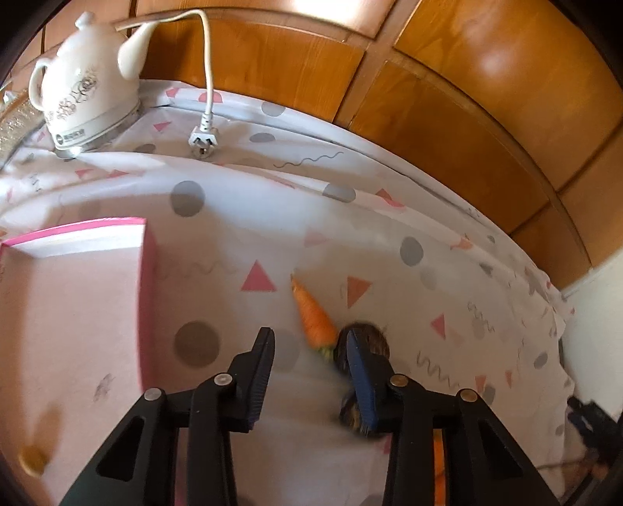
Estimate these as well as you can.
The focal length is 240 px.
Query: Range to the carrot seen at column 314, row 317?
A: 4.5 inches
B: 6.5 inches
C: 3.1 inches
Result: B
Query: Farther one, the spot at pixel column 454, row 442 or the pink tray seen at column 142, row 296?
A: the spot at pixel column 454, row 442
B: the pink tray seen at column 142, row 296
Result: B
Query: Compared with the spot at pixel column 335, row 203, is the spot at pixel column 336, row 452 farther from the camera?
A: No
B: Yes
Result: A
Query: Are the camera and the spot at pixel column 467, row 229 separated by more than 6 inches?
A: Yes
B: No
Result: A
Query: Based on this photo, what's the distance between the carrot seen at column 314, row 317 and the pink tray seen at column 142, row 296?
A: 7.2 inches
B: 4.6 inches
C: 1.9 inches
D: 2.9 inches
Result: B
Query: What's the depth to the spot at pixel column 298, row 468?
A: 4.8 inches
B: 22.5 inches
C: 10.4 inches
Result: A
Query: How far away does the spot at pixel column 507, row 322 sit from the point where this was shot?
A: 10.0 inches
B: 20.7 inches
Result: A
Query: What distance separates the spot at pixel column 336, row 452 from the spot at pixel column 507, row 322?
A: 92.5 inches
B: 46.5 inches
C: 23.4 inches
D: 11.8 inches
Result: D
